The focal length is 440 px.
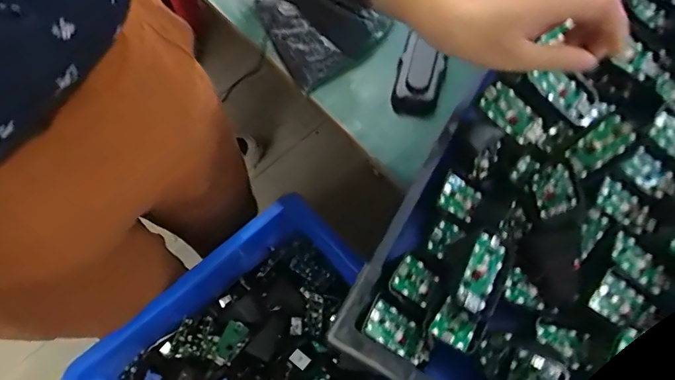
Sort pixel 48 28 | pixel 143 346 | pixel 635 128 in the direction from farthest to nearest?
pixel 143 346
pixel 635 128
pixel 48 28

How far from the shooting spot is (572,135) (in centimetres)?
42.2

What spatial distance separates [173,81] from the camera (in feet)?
1.20

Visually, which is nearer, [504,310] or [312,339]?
[504,310]

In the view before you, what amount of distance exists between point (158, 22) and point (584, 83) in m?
0.38

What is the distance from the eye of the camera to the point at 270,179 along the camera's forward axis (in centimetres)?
125.9

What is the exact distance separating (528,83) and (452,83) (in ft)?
0.40

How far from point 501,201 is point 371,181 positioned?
0.72 metres

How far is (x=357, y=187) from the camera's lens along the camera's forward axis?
115.5cm

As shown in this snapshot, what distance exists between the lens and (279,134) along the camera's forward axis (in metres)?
1.22

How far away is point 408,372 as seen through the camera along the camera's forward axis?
327 millimetres

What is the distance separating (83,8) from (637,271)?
0.44 metres

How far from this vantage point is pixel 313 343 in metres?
0.67

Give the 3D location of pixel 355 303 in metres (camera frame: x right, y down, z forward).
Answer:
(0.014, 0.088, 0.344)

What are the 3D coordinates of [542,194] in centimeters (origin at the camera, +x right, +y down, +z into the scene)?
(17.9, 0.4, 38.7)

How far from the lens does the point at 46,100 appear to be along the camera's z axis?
212 mm

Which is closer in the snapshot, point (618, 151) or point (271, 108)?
point (618, 151)

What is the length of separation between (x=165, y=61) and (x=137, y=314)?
389mm

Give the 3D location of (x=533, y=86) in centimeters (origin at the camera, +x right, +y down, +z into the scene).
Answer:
(17.6, -9.3, 39.9)

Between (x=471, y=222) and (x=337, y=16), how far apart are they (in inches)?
8.58

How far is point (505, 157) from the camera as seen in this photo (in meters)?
0.43

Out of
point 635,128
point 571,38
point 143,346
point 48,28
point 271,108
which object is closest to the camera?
point 48,28

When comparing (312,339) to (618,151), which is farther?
(312,339)
